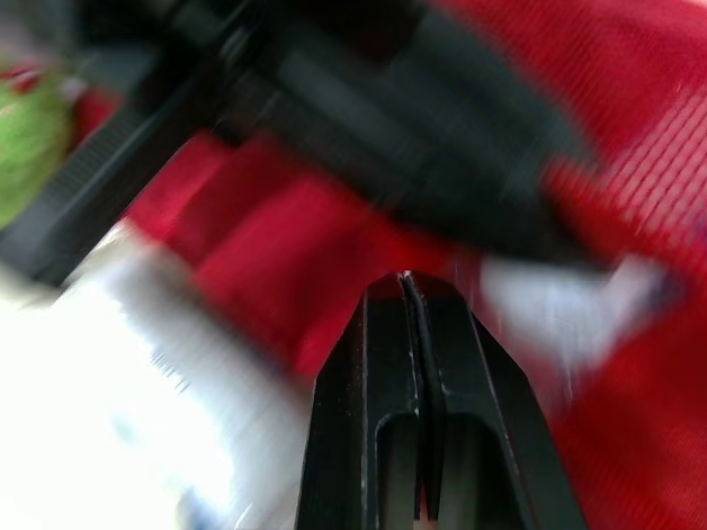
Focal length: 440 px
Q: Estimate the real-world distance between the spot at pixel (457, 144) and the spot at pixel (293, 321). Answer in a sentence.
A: The segment joining the spot at pixel (457, 144) and the spot at pixel (293, 321) has a length of 5.1 centimetres.
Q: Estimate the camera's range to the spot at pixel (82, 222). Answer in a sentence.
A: The estimated depth of the spot at pixel (82, 222) from the camera is 7.2 centimetres.
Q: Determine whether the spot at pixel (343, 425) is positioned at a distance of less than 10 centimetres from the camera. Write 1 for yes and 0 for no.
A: 1
